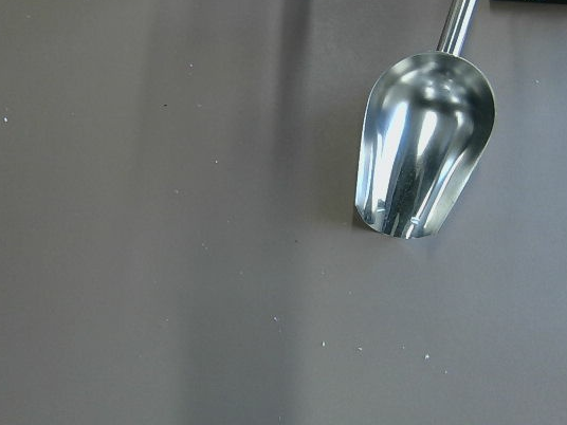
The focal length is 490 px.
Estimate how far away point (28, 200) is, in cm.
43.1
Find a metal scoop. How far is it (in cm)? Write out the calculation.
Location: (430, 112)
Edges: (392, 67), (493, 117)
Span in the image = √((493 - 392)² + (117 - 67)²) = 113 px
Real span ≈ 8.5 cm
Depth = focal length × real span / span in the image = 490 × 8.5 / 113 = 36.9 cm
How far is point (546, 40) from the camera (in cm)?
42.1
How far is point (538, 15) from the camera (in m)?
0.426
